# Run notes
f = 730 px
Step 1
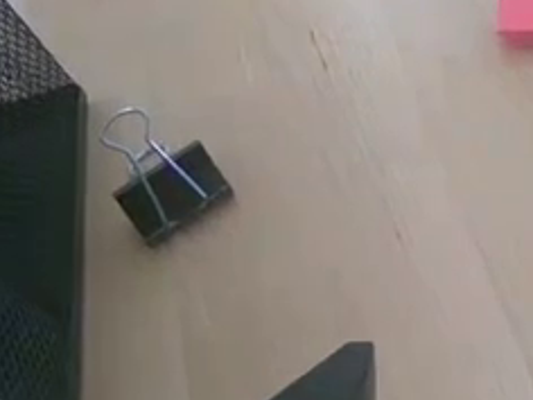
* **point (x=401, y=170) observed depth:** 23.2 centimetres
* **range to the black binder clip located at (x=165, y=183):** 24.8 centimetres
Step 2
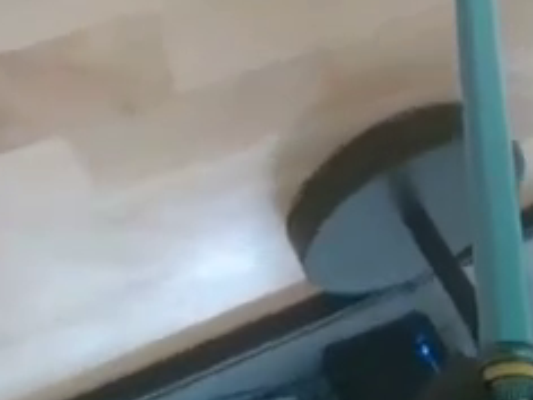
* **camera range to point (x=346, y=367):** 303.9 centimetres
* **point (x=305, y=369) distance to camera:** 315.7 centimetres
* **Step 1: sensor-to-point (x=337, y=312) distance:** 20.9 centimetres
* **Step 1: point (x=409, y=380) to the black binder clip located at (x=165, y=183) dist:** 10.5 centimetres
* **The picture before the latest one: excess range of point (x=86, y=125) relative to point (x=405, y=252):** 7.6 centimetres
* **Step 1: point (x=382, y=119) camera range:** 24.8 centimetres
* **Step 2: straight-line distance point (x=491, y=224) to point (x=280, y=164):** 28.7 centimetres
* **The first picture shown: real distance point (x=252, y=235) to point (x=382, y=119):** 6.0 centimetres
